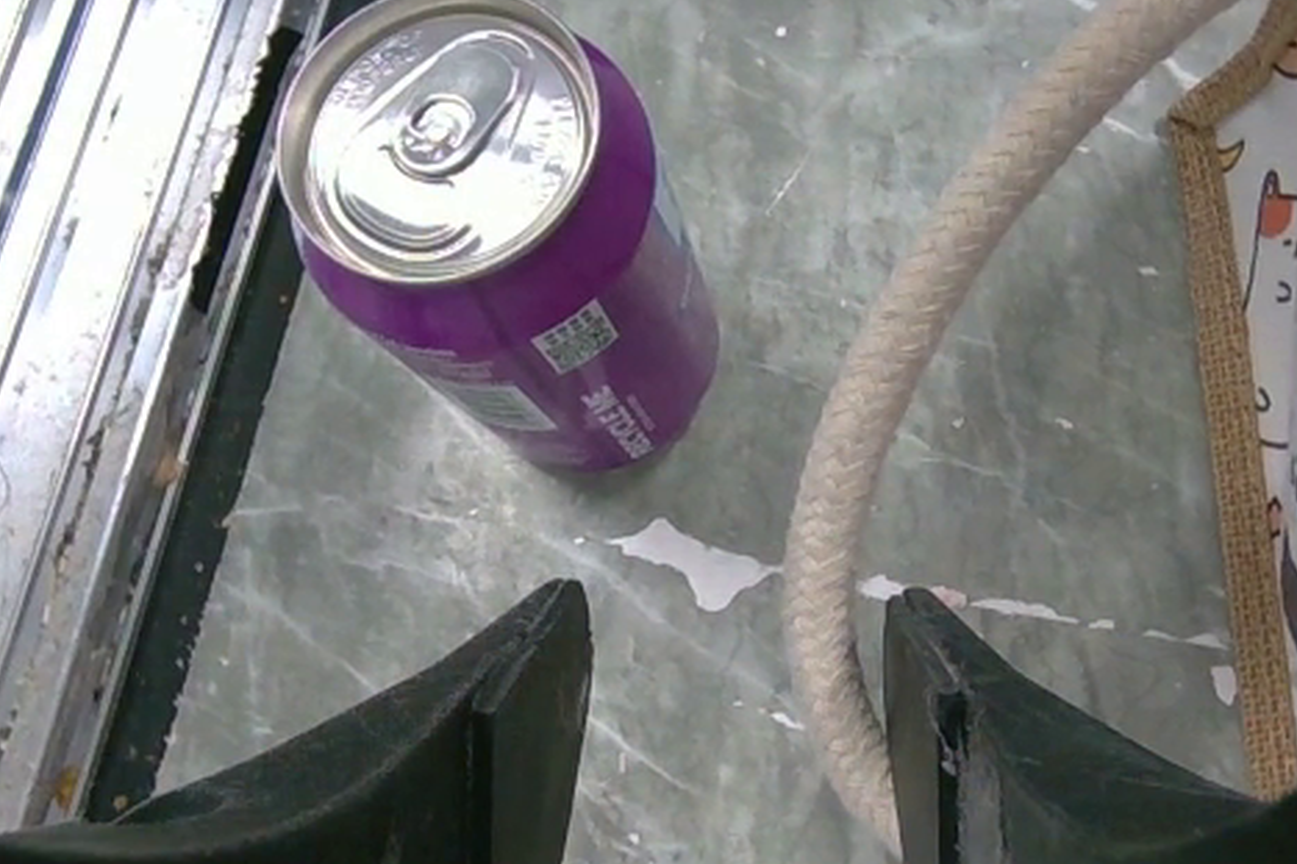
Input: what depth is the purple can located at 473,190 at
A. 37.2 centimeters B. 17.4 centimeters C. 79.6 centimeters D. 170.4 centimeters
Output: B
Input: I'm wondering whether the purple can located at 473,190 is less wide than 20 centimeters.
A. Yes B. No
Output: A
